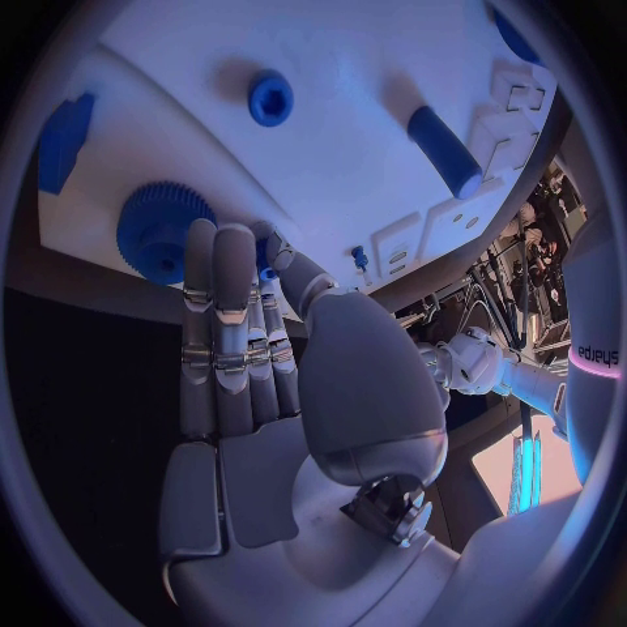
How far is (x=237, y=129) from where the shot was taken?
49 millimetres

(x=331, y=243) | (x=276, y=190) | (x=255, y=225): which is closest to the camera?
(x=276, y=190)

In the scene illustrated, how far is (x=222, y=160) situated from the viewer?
6.4cm

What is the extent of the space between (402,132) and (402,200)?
2.54 inches

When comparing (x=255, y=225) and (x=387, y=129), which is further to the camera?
(x=255, y=225)

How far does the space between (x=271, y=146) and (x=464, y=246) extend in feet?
1.288

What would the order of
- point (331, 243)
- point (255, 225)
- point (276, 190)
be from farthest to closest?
1. point (331, 243)
2. point (255, 225)
3. point (276, 190)

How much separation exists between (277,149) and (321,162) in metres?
0.025

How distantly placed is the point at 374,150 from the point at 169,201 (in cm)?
10.5

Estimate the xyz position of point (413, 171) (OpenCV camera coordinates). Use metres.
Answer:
(0.074, -0.080, 0.096)

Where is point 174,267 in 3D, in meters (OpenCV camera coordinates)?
(-0.077, -0.021, 0.082)

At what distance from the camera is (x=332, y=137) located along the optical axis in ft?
0.216

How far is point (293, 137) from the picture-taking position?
0.201ft

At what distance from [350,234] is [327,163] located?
77 millimetres

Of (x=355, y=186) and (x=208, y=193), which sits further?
(x=355, y=186)

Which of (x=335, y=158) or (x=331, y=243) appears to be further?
(x=331, y=243)

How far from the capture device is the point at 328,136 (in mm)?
65

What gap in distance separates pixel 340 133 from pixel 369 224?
87mm

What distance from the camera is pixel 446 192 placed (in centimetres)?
12.6

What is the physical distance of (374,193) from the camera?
0.107 metres

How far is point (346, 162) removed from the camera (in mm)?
80

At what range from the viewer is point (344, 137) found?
0.067 m

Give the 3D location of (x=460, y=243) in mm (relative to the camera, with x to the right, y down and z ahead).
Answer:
(265, -97, 231)
